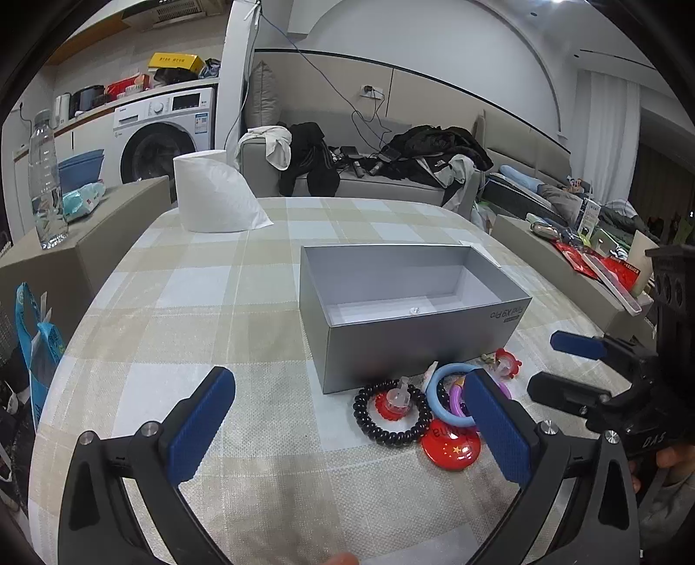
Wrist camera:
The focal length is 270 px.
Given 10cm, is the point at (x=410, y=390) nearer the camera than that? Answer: no
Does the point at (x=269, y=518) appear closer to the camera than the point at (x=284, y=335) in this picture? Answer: yes
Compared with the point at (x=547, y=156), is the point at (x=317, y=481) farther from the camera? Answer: no
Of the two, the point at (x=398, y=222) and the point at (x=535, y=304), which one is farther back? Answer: That's the point at (x=398, y=222).
